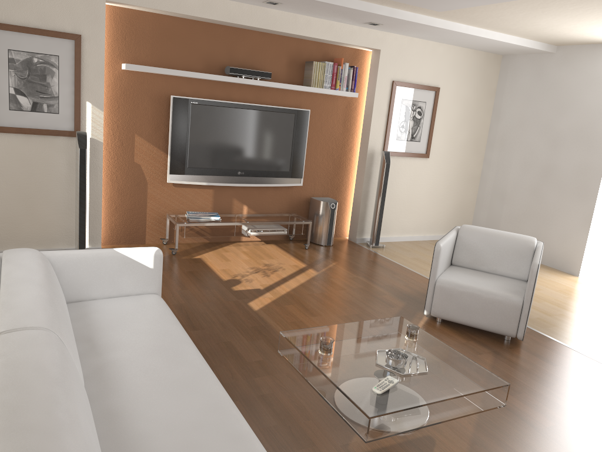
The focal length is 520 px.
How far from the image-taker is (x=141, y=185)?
5.36 m

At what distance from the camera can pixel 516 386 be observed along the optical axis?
130 inches

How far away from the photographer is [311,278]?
499cm

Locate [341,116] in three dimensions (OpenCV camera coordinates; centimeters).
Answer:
(49, -132, 627)

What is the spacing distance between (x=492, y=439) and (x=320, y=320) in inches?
62.8

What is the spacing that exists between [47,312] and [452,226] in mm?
6064

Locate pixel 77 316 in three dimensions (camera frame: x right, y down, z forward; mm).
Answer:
(-1202, 485, 2801)

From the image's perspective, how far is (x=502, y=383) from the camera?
8.86ft

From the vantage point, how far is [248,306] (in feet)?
13.6

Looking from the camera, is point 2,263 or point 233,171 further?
point 233,171

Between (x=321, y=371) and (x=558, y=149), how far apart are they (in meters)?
4.94

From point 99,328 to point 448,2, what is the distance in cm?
354

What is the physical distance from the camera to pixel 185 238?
5.72 m

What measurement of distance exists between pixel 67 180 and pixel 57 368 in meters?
3.50

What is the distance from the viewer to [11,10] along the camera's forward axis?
427cm

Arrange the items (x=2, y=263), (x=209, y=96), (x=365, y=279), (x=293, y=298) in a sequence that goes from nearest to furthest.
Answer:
(x=2, y=263) < (x=293, y=298) < (x=365, y=279) < (x=209, y=96)

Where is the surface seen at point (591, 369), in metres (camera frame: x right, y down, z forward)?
(2.04, 1.01, 3.66)

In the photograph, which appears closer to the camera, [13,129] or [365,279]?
[13,129]

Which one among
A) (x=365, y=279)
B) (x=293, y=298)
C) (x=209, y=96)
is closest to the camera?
(x=293, y=298)

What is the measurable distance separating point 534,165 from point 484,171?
793 millimetres

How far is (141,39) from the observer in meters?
5.02

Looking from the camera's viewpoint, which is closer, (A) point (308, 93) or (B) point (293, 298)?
(B) point (293, 298)

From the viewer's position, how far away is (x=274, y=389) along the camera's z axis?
9.76ft
